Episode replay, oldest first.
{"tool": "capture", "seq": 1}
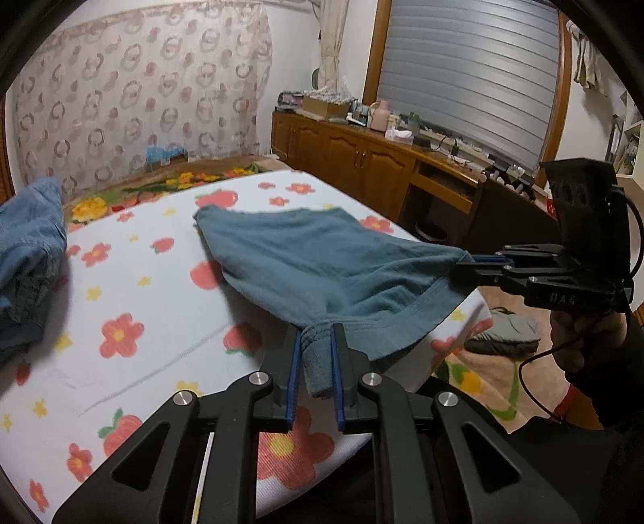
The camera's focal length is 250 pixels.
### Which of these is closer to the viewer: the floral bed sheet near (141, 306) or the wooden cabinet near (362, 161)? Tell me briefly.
The floral bed sheet is closer to the camera.

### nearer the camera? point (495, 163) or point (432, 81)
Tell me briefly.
Point (495, 163) is nearer the lens.

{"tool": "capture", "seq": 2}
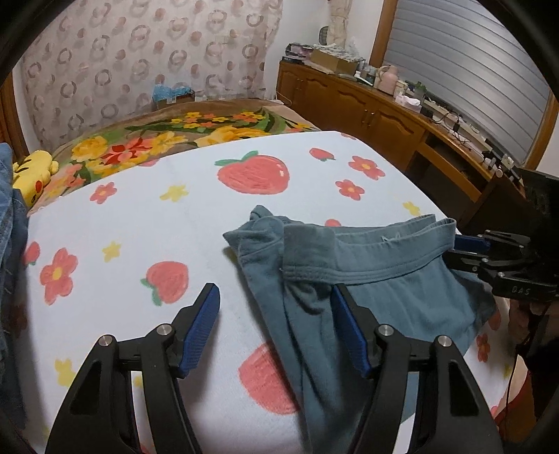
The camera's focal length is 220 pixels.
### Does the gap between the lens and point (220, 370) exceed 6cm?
Yes

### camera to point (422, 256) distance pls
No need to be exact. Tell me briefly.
It's about 15cm away.

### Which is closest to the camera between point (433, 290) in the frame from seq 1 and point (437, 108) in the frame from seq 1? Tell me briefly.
point (433, 290) in the frame from seq 1

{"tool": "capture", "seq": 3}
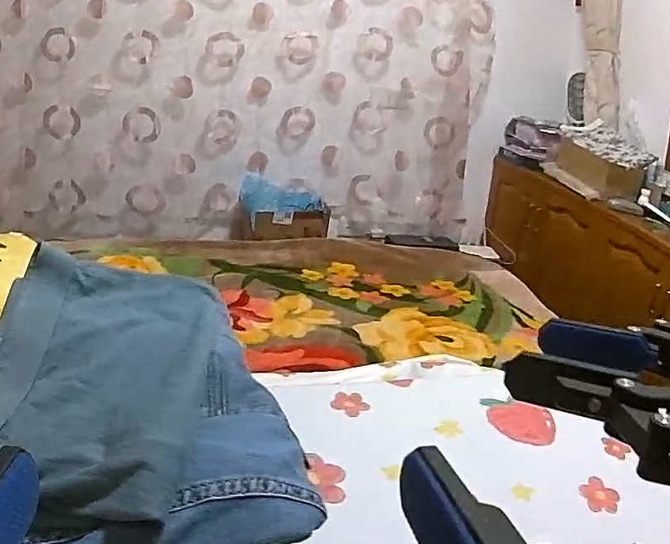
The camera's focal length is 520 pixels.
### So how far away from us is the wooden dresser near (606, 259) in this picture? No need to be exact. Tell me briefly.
Roughly 165cm from the viewpoint.

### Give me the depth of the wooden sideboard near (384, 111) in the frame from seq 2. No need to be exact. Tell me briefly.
Depth: 101cm.

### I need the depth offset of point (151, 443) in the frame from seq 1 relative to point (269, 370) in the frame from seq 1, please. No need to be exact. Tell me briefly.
I'd say -4cm.

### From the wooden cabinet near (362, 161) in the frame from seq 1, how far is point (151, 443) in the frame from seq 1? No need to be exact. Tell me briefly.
About 161cm.

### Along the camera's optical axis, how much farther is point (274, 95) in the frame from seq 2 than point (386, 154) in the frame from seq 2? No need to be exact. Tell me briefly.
65cm more distance.

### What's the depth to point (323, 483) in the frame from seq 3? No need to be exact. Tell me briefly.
Maybe 34cm.

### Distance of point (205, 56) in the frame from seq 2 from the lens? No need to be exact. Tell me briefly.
Roughly 121cm.

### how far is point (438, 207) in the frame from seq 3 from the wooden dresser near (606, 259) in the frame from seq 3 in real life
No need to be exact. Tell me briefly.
Best guess: 83cm.

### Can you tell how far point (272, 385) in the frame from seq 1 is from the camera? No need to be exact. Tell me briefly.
It's about 8cm away.

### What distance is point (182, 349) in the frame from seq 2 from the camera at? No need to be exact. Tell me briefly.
It's roughly 7cm from the lens.

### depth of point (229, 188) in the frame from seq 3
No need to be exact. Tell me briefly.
Maybe 202cm.

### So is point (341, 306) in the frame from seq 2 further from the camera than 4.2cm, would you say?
Yes

